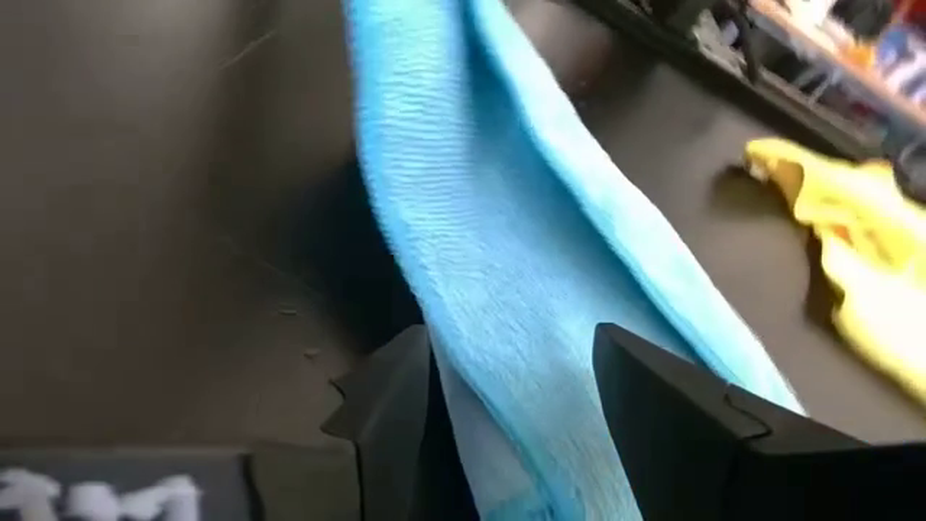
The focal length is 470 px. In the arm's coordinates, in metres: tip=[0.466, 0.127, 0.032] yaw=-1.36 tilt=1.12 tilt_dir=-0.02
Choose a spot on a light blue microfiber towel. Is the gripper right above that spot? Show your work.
Light blue microfiber towel: at (541, 253)
Going straight down, the gripper lands at: (483, 369)
Gap right in the picture ≈ 0.015 m
Gap up in the picture ≈ 0.035 m
Picture right, in the arm's axes = (cos(yaw), sin(yaw)) = (cos(-1.36), sin(-1.36)) = (0.209, -0.978)
Picture up, in the arm's axes = (-sin(yaw), cos(yaw)) = (0.978, 0.209)
Move = gap right * picture right + gap up * picture up = 0.015 * (0.209, -0.978) + 0.035 * (0.978, 0.209) = (0.037, -0.007) m
Goal = tip + move = (0.466, 0.127) + (0.037, -0.007) = (0.503, 0.120) m
Distance to move = sqrt(0.037^2 + (-0.007)^2) = 0.038 m
Lined up (within 0.02 m)? 0.038 >= 0.02, so no
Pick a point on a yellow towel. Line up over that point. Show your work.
Yellow towel: at (844, 196)
Going straight down, the gripper lands at: (483, 369)
Gap right in the picture ≈ 0.306 m
Gap up in the picture ≈ 0.208 m
Picture right, in the arm's axes = (cos(yaw), sin(yaw)) = (cos(-1.36), sin(-1.36)) = (0.209, -0.978)
Picture up, in the arm's axes = (-sin(yaw), cos(yaw)) = (0.978, 0.209)
Move = gap right * picture right + gap up * picture up = 0.306 * (0.209, -0.978) + 0.208 * (0.978, 0.209) = (0.267, -0.256) m
Goal = tip + move = (0.466, 0.127) + (0.267, -0.256) = (0.733, -0.129) m
Distance to move = sqrt(0.267^2 + (-0.256)^2) = 0.370 m
Lined up to begin with (within 0.02 m)? 0.370 >= 0.02, so no
